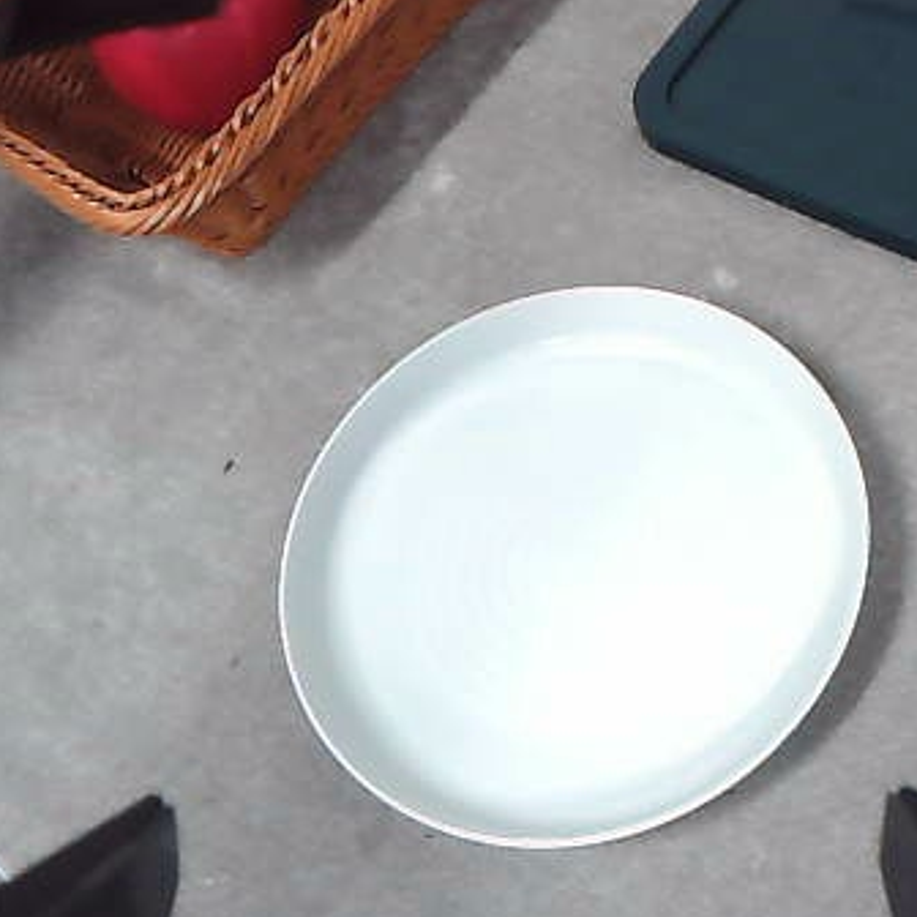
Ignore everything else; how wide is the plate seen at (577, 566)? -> 0.186 meters
